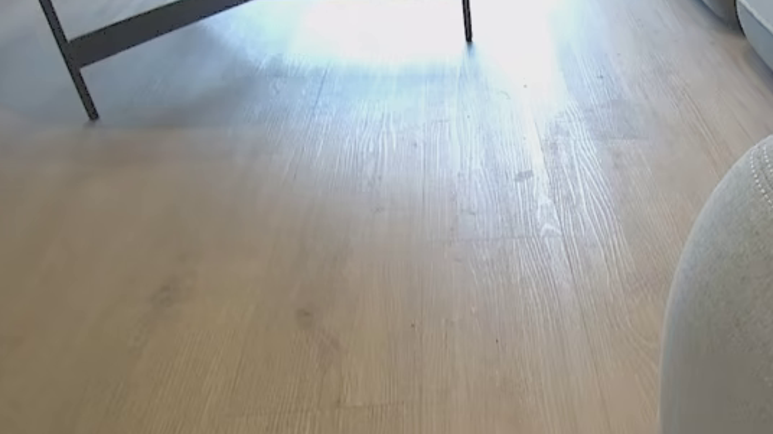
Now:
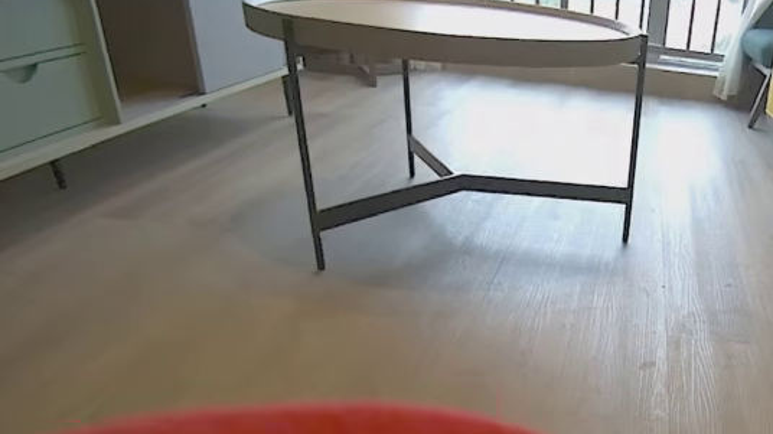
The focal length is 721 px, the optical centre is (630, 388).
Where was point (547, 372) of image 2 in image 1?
[406, 198]
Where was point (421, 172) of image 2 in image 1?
out of view
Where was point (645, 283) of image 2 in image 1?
[502, 85]
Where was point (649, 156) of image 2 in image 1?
out of view
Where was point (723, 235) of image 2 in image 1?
[583, 23]
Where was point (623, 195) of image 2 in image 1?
out of view
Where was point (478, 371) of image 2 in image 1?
[320, 208]
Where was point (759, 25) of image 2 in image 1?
out of view
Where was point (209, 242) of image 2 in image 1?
out of view
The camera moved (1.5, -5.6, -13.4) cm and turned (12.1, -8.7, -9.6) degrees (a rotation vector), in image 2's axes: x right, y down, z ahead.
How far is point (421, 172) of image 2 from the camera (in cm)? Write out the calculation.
Match in image 1: out of view, so can't triangulate
Estimated depth ≈ 206.6 cm
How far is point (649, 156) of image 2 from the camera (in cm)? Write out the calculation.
Match in image 1: out of view, so can't triangulate
Estimated depth ≈ 243.8 cm
